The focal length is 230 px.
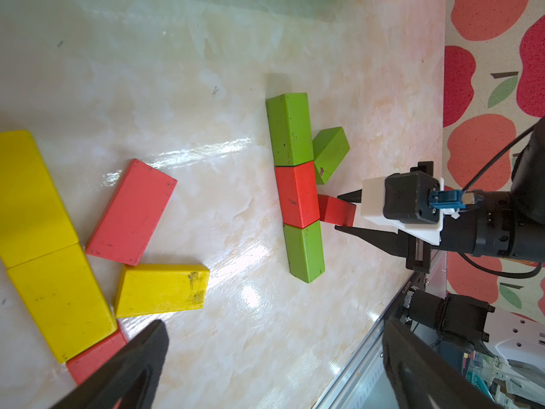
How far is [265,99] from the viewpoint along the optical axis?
22.0 cm

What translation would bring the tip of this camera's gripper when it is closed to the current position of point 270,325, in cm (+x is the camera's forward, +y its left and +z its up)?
(16.3, 0.4, -7.9)

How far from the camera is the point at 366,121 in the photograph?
338mm

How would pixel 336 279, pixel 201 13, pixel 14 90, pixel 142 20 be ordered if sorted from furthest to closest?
pixel 336 279 > pixel 201 13 > pixel 142 20 > pixel 14 90

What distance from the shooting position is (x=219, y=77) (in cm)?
19.0

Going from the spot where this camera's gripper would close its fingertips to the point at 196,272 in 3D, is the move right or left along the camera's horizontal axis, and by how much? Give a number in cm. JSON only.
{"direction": "left", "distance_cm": 6.2}

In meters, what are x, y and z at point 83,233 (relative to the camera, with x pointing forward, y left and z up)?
(0.147, 0.119, -0.017)

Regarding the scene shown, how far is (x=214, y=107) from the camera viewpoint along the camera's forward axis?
0.190 m

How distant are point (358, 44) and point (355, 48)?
0.011m

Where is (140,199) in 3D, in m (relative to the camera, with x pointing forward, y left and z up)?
(0.152, 0.087, 0.003)

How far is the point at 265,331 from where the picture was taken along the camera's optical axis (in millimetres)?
255

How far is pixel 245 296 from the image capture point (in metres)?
0.232

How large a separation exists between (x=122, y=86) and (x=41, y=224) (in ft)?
0.296

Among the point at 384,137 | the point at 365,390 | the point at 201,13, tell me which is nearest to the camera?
the point at 201,13

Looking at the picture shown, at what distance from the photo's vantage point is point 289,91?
23.8 cm

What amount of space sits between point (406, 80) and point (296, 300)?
16.02 inches

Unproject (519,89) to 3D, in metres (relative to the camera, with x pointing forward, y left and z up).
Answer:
(0.484, -0.540, 0.234)

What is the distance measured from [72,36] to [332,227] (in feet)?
0.955

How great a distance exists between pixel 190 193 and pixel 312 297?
0.675 ft

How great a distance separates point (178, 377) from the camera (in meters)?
0.198

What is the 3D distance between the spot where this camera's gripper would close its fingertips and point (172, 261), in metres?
0.119

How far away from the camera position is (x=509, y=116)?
0.509 m

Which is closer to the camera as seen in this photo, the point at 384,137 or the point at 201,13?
the point at 201,13

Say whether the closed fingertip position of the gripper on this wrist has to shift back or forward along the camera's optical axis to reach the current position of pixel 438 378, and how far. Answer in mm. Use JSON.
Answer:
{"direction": "back", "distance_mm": 31}

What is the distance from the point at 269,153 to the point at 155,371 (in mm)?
184

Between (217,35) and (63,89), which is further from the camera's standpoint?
(217,35)

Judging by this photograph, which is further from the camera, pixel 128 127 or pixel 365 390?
pixel 365 390
